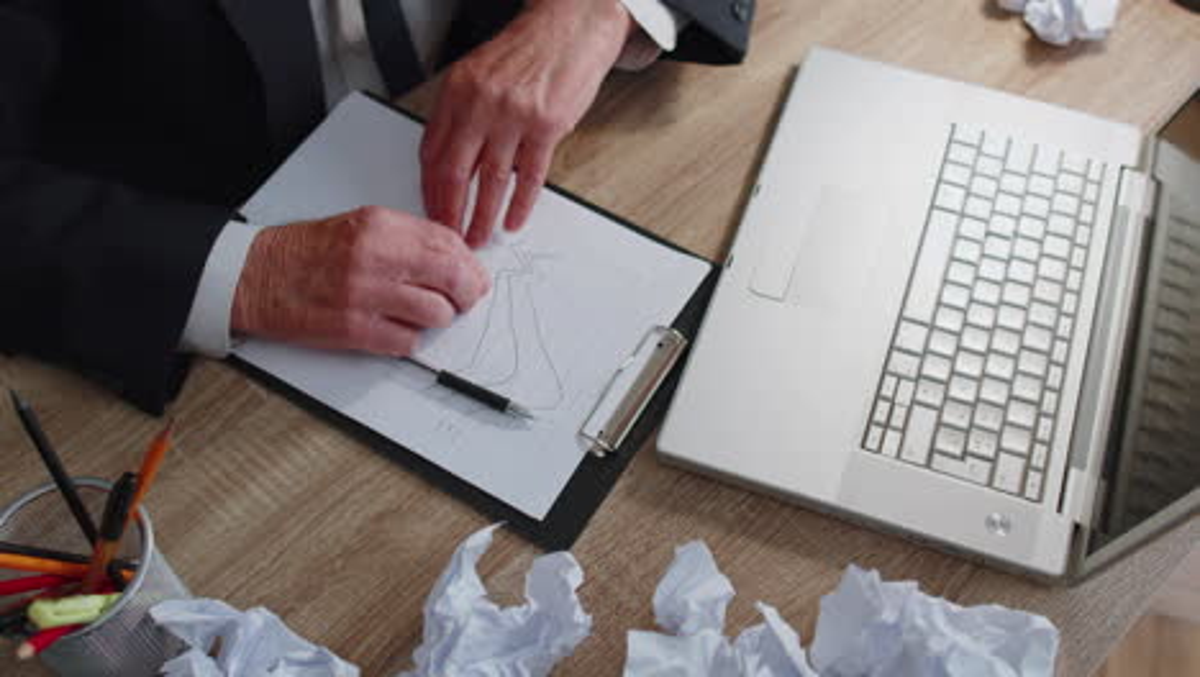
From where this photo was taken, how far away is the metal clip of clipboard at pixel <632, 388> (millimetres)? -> I'd estimate 1034 millimetres.
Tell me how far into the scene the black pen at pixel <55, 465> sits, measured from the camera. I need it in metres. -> It's about 0.828 metres away.
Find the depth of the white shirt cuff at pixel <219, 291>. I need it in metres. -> Roughly 1.034 metres from the viewpoint.
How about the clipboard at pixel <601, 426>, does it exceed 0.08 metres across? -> Yes
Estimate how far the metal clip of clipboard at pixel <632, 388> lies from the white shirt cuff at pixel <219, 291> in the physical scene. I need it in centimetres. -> Close to 26.9 centimetres.
